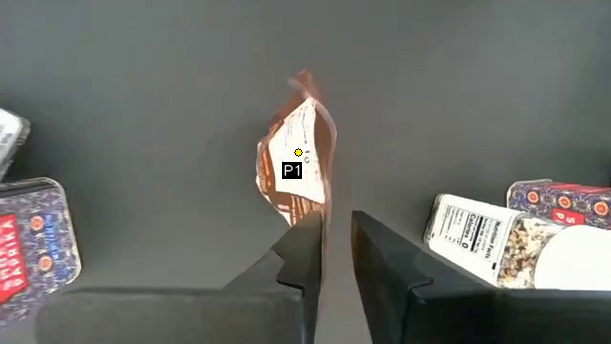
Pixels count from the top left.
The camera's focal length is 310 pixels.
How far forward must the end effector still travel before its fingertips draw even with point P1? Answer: I'd say 19 millimeters.
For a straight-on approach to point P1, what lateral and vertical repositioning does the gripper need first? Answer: That's 14 millimeters to the left and 23 millimeters up.
